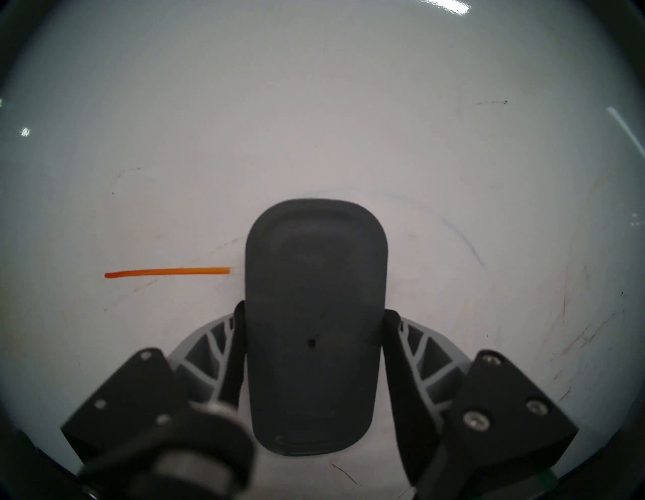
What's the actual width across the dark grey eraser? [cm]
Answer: roughly 5.7 centimeters
